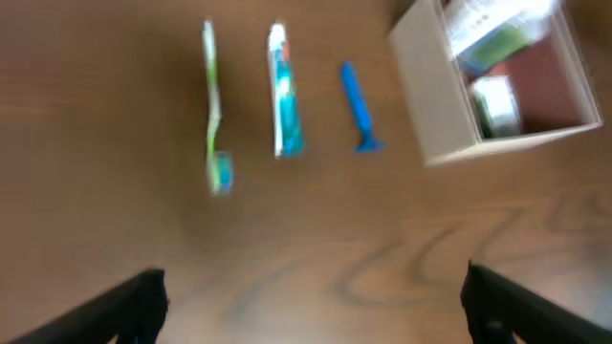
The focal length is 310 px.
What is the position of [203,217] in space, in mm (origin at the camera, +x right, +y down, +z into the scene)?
(-106, 45, 314)

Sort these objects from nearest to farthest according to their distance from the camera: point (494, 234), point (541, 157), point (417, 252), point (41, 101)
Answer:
point (41, 101), point (417, 252), point (494, 234), point (541, 157)

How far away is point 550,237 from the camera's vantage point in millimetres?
431

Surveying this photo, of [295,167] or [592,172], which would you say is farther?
[592,172]

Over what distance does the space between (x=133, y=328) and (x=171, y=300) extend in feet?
0.776

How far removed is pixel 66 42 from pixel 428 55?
0.388 m

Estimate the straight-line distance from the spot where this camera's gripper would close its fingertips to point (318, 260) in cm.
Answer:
25.0

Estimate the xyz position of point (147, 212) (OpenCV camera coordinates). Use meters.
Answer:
(-0.156, 0.039, 0.301)

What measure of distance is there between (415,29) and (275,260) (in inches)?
12.44

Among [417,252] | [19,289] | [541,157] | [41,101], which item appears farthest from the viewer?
[541,157]

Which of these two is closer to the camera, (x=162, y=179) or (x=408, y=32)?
(x=162, y=179)

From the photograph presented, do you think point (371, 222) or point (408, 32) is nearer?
point (371, 222)

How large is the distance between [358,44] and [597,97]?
1.441 feet

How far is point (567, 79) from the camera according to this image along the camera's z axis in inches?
15.36

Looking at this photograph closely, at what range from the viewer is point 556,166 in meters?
0.462

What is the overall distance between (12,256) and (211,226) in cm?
16.6

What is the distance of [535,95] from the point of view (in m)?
0.430

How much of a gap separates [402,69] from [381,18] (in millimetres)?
80

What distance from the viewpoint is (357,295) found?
341mm

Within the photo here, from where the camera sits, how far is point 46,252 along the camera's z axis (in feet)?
0.894

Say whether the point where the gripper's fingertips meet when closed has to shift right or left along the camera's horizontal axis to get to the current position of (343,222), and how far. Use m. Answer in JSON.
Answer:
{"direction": "right", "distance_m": 0.041}

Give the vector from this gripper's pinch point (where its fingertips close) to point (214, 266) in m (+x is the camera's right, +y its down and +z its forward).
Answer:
(-0.092, 0.059, 0.213)

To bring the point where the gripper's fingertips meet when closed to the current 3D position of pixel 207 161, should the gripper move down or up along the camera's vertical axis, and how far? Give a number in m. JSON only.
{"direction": "up", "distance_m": 0.046}

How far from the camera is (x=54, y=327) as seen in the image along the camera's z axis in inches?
2.46

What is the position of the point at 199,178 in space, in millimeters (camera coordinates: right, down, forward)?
(-112, 6, 320)

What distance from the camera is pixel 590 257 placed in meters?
0.445

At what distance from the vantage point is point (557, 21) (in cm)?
39.1
